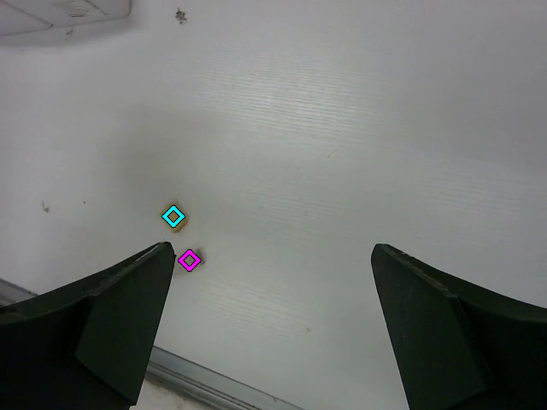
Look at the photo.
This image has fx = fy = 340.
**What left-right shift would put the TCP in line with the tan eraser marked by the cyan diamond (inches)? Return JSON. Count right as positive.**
{"right_in": -4.9}

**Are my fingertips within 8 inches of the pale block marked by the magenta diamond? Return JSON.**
{"value": false}

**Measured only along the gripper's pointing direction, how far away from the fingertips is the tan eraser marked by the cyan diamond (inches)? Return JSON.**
{"value_in": 7.2}

